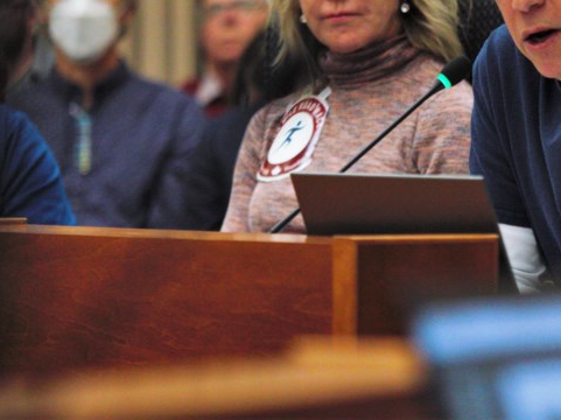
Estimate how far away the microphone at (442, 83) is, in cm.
558.0
